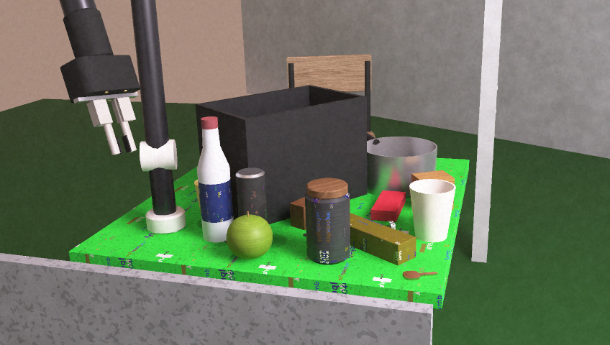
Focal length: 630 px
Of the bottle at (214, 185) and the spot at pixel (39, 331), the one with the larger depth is the bottle at (214, 185).
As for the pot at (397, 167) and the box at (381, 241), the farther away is the pot.
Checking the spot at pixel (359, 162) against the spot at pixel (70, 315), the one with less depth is the spot at pixel (70, 315).
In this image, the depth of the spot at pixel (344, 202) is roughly 1047 millimeters.
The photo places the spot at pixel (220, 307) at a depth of 765 millimeters.
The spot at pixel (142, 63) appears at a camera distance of 1148 millimeters.
